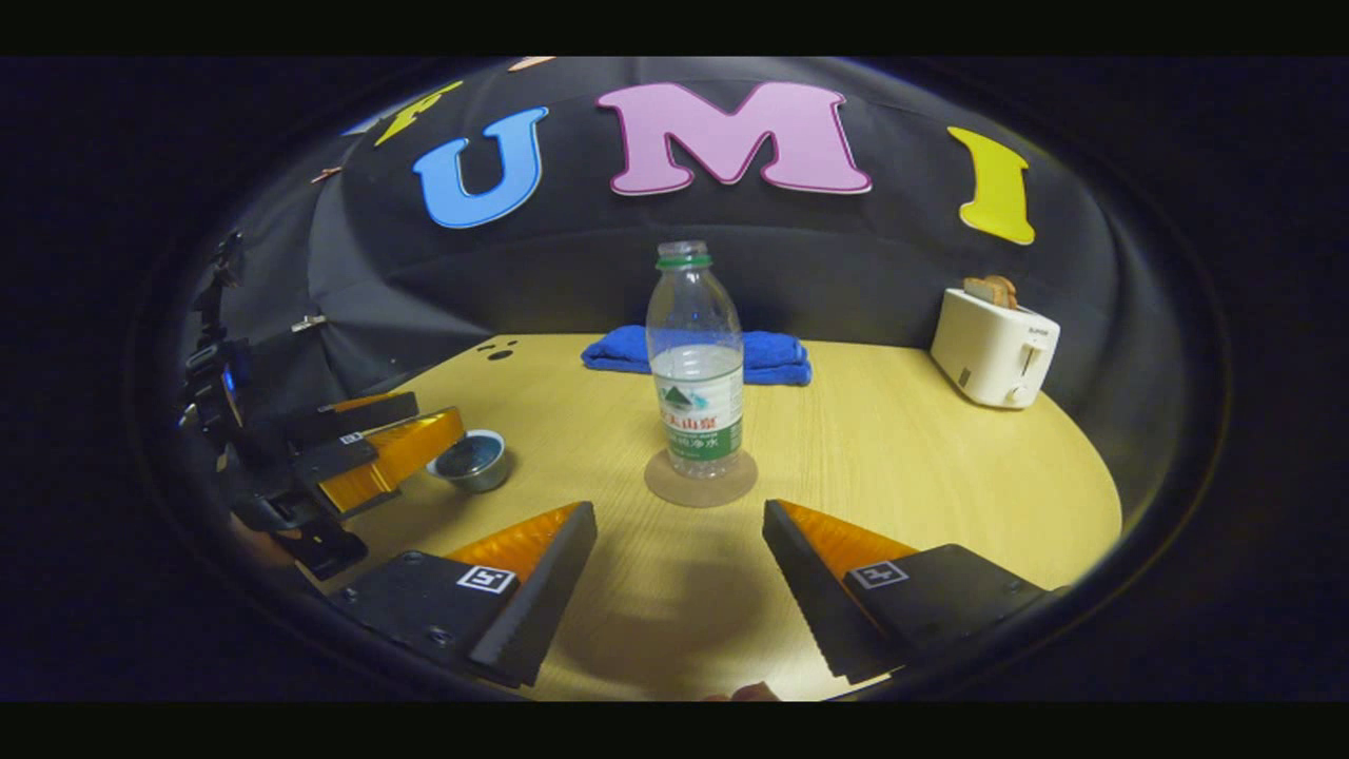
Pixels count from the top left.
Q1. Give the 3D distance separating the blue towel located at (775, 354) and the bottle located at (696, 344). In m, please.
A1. A straight line from the blue towel located at (775, 354) to the bottle located at (696, 344) would be 0.277 meters long.

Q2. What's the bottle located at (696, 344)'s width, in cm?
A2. Width-wise, the bottle located at (696, 344) comes in at 6.1 centimeters.

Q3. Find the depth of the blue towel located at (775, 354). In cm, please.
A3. Looking through the camera, the blue towel located at (775, 354) is about 43.4 centimeters away.

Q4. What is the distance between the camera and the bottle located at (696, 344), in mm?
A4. The bottle located at (696, 344) sits 193 millimeters from the camera.

